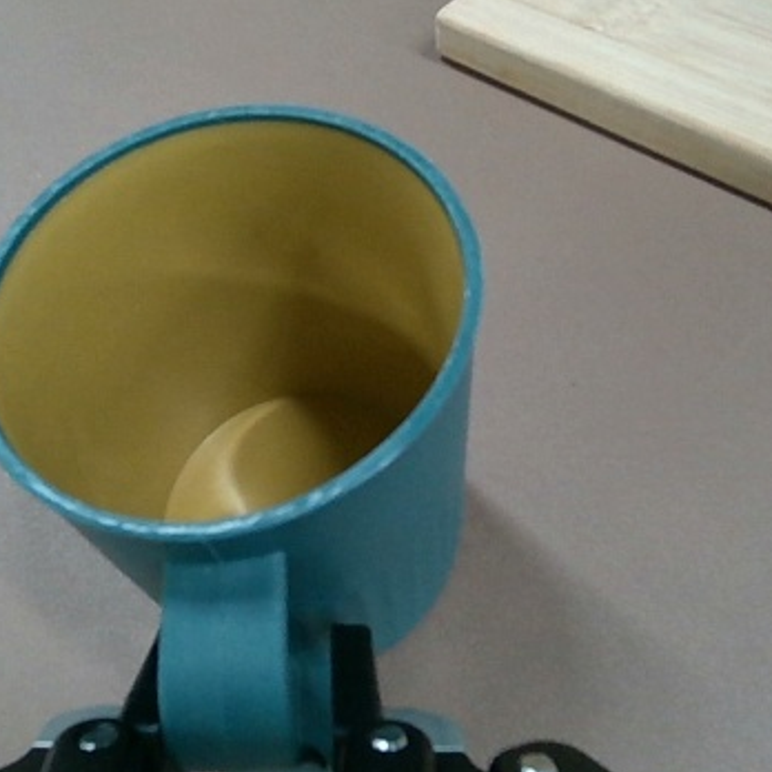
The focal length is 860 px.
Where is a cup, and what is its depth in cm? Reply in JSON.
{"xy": [222, 327], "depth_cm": 19.2}
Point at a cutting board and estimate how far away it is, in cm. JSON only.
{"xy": [675, 12], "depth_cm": 27.6}
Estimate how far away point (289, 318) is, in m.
0.194
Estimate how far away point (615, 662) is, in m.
0.188
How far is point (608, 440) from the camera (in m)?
0.217
